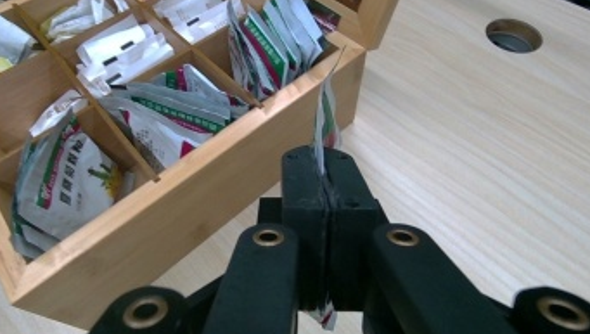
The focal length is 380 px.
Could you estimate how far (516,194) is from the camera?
0.875 ft

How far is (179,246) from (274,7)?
0.16m

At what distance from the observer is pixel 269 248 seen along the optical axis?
70mm

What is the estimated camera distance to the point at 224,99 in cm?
22.1

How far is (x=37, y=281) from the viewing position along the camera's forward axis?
6.37 inches

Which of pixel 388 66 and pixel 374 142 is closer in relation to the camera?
pixel 374 142

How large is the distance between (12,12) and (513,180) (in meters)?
0.39

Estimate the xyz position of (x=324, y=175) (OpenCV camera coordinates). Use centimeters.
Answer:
(0.7, 0.2, 9.6)

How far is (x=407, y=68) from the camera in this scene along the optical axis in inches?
13.07

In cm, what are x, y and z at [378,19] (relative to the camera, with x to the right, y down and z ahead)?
(5.0, -9.0, 22.7)

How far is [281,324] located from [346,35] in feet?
0.74

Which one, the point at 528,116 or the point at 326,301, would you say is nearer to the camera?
the point at 326,301

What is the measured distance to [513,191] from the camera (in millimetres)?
268

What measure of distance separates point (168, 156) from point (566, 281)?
0.827ft

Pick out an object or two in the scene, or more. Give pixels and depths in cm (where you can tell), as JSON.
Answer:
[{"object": "tea sachet", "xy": [324, 122]}, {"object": "tea box", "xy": [175, 205], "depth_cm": 19.7}]

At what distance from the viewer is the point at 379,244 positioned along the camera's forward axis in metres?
0.07

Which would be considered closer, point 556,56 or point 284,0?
point 284,0

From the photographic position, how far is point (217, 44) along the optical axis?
25.1 cm
